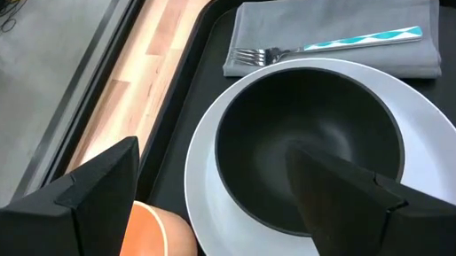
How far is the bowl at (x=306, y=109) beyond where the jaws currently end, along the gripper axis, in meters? ~0.191 meters.
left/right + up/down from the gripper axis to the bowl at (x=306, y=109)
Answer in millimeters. Right by 119 millimeters, down by 60 millimeters.
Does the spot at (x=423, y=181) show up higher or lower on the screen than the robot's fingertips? Lower.
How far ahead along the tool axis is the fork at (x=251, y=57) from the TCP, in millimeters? ~288 millimeters.
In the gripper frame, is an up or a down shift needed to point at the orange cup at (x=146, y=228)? Down.
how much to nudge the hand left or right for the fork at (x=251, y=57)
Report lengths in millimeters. Right by 77 millimeters.
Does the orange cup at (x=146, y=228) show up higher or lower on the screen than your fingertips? Lower.
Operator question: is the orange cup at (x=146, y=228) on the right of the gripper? No.
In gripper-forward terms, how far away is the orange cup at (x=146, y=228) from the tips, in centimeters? ~15.5 centimeters.
